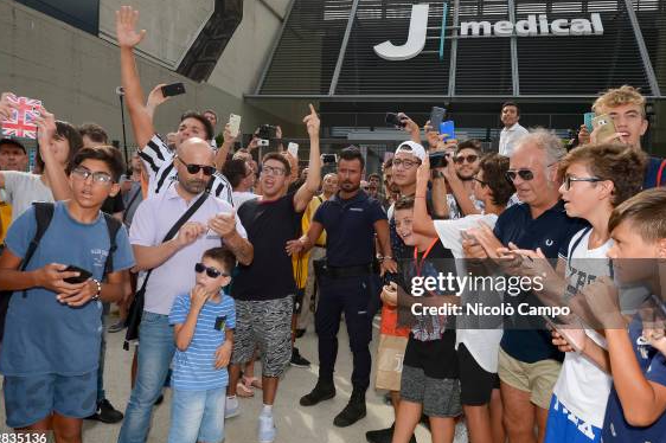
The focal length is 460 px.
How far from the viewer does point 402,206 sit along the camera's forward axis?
3156 mm

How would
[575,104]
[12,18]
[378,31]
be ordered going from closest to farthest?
[12,18]
[575,104]
[378,31]

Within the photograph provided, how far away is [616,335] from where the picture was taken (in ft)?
4.70

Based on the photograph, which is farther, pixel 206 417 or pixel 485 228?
pixel 206 417

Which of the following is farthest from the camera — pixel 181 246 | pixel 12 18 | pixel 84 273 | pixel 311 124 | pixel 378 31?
pixel 378 31

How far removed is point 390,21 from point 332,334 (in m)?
20.9

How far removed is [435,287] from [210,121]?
8.11 ft

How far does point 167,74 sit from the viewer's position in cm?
1392

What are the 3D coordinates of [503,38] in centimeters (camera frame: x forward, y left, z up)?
(2017, -747, 805)

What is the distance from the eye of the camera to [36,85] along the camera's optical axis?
938cm

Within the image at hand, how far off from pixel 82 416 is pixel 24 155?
333cm

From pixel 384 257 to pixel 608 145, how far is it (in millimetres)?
2338

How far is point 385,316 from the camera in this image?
10.9ft

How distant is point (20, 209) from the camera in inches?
124

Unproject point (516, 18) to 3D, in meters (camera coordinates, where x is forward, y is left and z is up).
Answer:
(21.12, -8.43, 9.36)

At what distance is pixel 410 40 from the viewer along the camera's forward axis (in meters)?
20.6

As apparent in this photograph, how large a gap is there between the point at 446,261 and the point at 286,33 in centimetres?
2243

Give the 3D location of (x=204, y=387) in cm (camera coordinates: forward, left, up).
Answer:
(260, 72, -93)

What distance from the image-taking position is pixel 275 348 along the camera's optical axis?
3.65 m

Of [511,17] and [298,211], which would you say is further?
[511,17]

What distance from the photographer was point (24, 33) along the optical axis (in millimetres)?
9016

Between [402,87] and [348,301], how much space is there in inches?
650

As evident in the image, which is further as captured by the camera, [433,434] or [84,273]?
[433,434]
